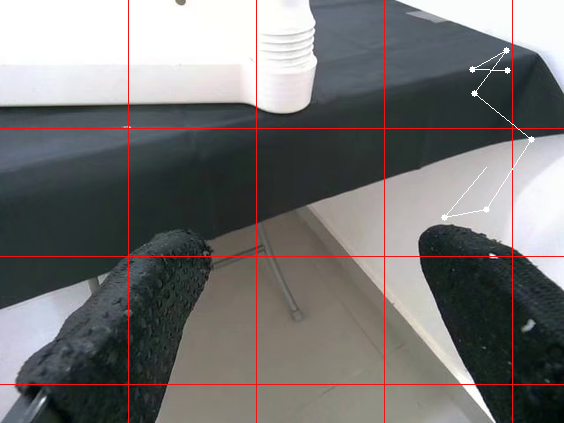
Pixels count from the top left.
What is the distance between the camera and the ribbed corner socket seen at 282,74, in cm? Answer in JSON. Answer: {"result_cm": 29}
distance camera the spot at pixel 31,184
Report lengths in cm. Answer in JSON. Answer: {"result_cm": 25}
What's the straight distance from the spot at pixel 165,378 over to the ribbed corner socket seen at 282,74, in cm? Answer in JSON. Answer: {"result_cm": 27}
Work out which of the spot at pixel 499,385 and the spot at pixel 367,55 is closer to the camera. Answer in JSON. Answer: {"result": "spot at pixel 499,385"}
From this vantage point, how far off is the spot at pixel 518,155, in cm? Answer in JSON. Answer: {"result_cm": 49}
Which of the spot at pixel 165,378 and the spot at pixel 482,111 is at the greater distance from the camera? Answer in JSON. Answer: {"result": "spot at pixel 482,111"}
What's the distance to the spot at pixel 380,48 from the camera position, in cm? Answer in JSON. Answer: {"result_cm": 42}
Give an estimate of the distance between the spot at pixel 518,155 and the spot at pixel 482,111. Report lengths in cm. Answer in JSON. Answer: {"result_cm": 12}
